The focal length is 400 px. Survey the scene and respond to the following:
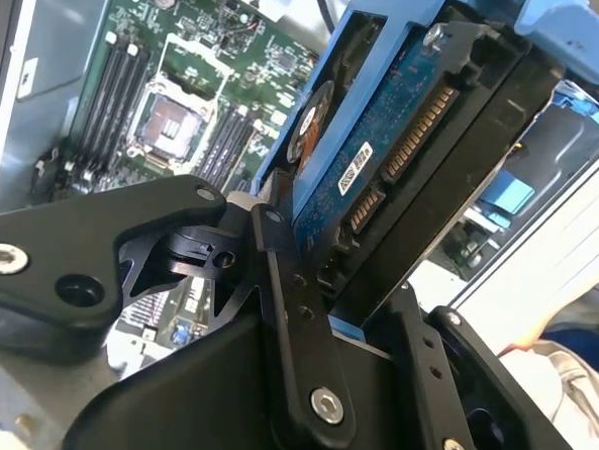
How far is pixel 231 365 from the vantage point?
0.241 ft

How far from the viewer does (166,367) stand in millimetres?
68

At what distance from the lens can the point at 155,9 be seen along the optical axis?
38.2 centimetres

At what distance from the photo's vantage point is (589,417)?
2.538ft

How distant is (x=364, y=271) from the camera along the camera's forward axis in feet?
0.354

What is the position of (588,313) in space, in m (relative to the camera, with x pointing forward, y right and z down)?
(1.015, 0.745, 0.229)

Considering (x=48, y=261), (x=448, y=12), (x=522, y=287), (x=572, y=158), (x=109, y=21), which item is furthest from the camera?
(x=522, y=287)

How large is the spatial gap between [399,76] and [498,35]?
0.093 feet

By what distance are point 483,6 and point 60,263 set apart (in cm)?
10.6

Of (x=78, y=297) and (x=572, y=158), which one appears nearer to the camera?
(x=78, y=297)

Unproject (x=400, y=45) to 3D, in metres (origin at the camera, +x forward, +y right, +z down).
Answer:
(0.110, 0.028, -0.050)

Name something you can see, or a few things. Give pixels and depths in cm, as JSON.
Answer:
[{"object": "disk", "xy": [385, 137], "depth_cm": 10.3}]

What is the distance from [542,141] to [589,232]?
0.278 m

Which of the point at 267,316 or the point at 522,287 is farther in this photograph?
the point at 522,287

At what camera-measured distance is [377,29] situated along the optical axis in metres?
0.135

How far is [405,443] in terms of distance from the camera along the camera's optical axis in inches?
2.96

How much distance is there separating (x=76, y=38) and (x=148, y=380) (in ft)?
1.257

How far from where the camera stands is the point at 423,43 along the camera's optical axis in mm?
101
